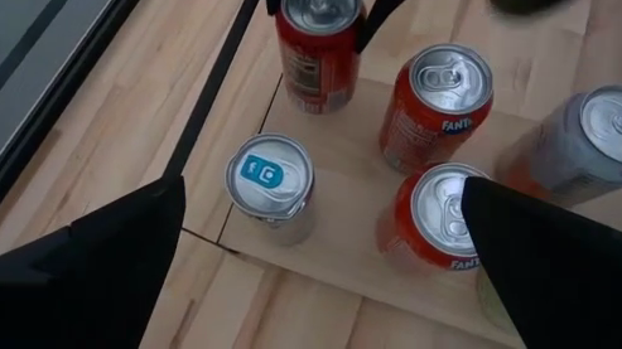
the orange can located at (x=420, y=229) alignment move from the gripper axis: right 6.4cm, then down 8.0cm
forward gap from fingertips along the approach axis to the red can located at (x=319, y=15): 18.4cm
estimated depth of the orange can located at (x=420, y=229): 23.3cm
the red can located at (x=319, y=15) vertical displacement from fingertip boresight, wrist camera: up 3.2cm
